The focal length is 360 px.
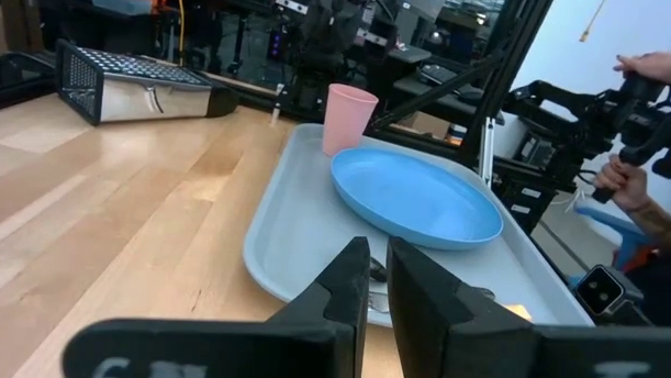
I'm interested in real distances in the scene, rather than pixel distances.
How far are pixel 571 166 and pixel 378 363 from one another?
2.515 feet

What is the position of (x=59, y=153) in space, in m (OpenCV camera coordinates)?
(-0.310, -0.040, 0.403)

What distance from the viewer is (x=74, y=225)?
0.310 m

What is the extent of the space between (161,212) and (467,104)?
984 millimetres

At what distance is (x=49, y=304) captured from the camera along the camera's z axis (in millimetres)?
239

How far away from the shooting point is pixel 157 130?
525mm

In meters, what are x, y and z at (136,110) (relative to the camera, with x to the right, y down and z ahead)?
(-0.282, -0.112, 0.510)

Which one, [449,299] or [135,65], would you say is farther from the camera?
[135,65]

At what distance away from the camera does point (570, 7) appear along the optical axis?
2652 mm

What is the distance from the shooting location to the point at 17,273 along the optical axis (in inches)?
10.00

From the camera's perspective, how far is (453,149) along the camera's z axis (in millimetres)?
802

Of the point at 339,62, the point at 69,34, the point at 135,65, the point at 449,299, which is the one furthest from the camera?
the point at 69,34

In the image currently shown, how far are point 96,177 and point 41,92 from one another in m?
0.260

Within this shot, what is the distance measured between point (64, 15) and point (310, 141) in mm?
1721

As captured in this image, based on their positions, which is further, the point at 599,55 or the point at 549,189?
the point at 599,55

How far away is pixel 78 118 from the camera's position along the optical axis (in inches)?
19.33

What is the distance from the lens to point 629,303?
1.189ft

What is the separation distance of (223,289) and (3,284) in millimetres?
143

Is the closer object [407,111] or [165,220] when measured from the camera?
[165,220]

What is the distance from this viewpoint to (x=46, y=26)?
2579 mm

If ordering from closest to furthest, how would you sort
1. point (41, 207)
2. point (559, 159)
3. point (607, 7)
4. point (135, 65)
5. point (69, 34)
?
point (41, 207), point (135, 65), point (559, 159), point (69, 34), point (607, 7)

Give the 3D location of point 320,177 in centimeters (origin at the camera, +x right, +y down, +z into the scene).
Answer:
(-2.2, -1.7, 52.5)

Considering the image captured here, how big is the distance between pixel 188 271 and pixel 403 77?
1.082 meters
